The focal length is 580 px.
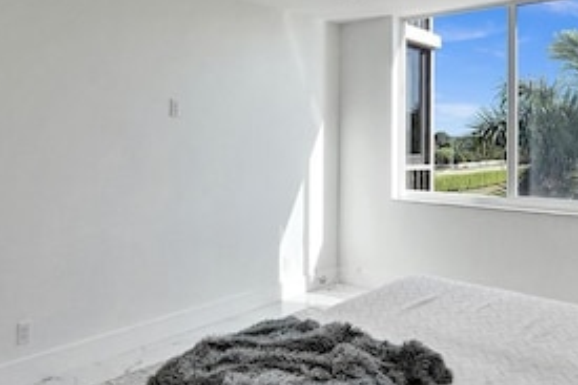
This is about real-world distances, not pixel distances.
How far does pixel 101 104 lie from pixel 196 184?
0.97 metres

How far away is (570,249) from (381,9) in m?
2.33

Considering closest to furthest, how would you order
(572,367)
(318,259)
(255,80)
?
1. (572,367)
2. (255,80)
3. (318,259)

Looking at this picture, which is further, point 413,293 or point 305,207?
point 305,207

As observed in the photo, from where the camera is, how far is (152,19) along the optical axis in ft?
12.3

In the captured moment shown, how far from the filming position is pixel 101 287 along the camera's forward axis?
3.66 metres

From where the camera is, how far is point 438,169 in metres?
5.23

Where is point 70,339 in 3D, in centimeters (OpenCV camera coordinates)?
(-134, 88, 351)

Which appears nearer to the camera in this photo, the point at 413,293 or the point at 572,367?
the point at 572,367

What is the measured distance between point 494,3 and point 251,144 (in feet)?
7.31

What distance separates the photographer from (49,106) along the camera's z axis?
3.27m

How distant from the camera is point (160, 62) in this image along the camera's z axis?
3843mm

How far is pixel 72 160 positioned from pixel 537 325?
2.61 m

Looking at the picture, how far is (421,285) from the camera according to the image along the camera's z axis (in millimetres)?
3316

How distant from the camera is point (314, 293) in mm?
5305

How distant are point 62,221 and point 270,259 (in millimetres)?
1943

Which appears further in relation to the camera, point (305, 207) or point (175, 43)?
point (305, 207)

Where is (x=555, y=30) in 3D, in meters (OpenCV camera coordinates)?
(1.98, -1.24, 4.48)

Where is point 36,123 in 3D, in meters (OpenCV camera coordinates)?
(-1.47, -0.41, 3.22)

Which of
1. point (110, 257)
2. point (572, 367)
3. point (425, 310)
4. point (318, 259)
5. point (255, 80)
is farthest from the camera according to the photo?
point (318, 259)

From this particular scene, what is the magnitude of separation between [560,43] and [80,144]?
355 centimetres

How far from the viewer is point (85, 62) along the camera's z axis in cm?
341

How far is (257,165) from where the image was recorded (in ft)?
15.4
